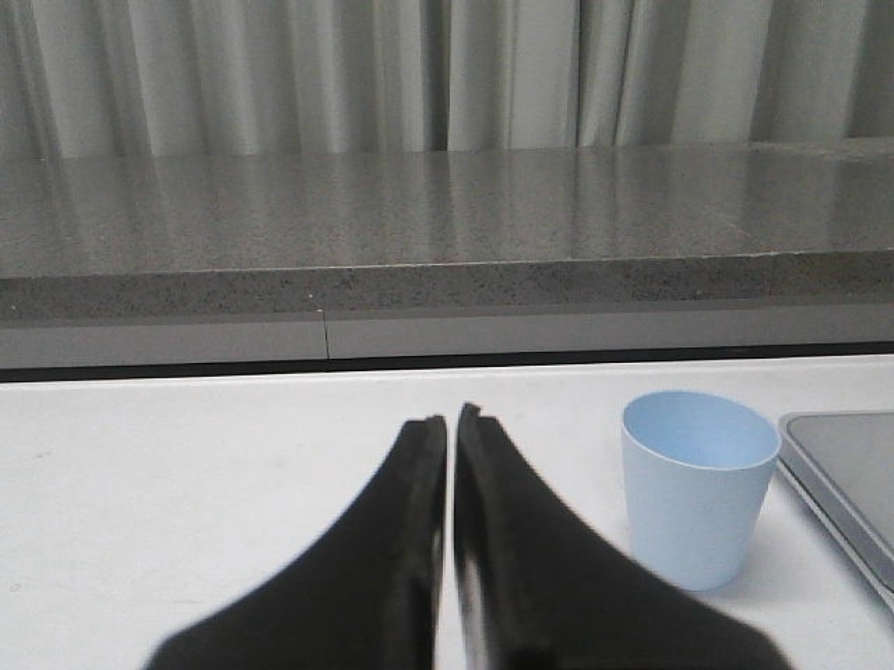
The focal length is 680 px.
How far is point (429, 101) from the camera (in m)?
1.14
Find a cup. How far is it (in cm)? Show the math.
Location: (697, 486)
Endpoints: (701, 392), (701, 591)
Apparent size = 591 - 392 = 199 px
True size ≈ 10.2 cm
Distance = focal length * true size / apparent size = 680 * 10.2 / 199 = 34.9 cm
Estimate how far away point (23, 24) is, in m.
1.10
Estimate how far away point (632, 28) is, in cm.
110.2
